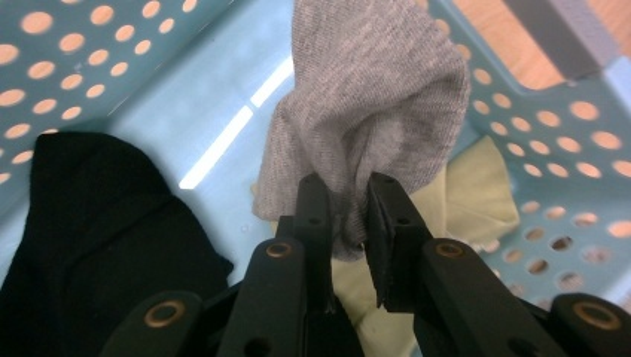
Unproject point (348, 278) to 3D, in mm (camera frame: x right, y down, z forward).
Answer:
(18, 56, 180)

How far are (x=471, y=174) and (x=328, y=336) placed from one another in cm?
11.6

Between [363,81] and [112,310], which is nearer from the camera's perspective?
[363,81]

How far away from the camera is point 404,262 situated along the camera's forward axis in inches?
3.04

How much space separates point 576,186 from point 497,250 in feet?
0.15

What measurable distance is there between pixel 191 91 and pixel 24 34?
0.238 ft

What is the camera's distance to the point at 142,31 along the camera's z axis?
0.466ft

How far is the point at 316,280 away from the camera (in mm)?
75

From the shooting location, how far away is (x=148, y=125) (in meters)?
0.17

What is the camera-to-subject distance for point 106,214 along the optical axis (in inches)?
6.08

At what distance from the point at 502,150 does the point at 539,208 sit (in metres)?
0.04

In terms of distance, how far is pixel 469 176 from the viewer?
0.577ft

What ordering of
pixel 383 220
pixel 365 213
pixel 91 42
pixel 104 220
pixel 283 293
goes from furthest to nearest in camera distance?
pixel 104 220
pixel 91 42
pixel 365 213
pixel 383 220
pixel 283 293

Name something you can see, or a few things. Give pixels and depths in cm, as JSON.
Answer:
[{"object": "grey sock", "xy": [372, 95], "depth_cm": 8.7}, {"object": "black sock", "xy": [95, 223], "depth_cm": 15.4}, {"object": "pale yellow sock", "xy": [476, 197], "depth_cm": 17.3}]

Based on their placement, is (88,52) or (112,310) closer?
(88,52)

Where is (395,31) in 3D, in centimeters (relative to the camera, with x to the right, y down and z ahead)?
(2.1, -3.9, 8.5)

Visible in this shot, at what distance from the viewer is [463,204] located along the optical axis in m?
0.17

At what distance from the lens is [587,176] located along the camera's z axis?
145 mm
